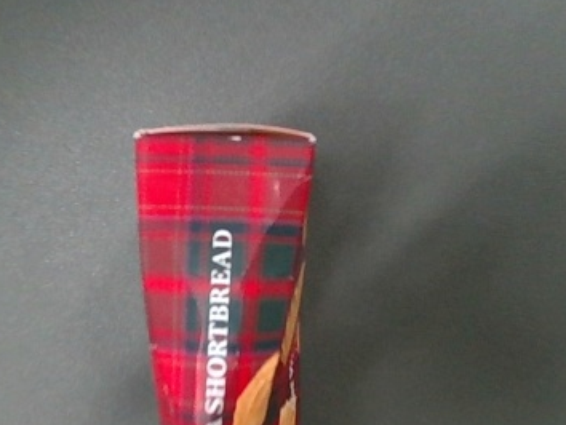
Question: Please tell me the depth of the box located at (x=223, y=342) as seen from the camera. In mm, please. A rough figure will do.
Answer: about 132 mm

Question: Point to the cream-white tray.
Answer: I can't tell, because I don't see any cream-white tray.

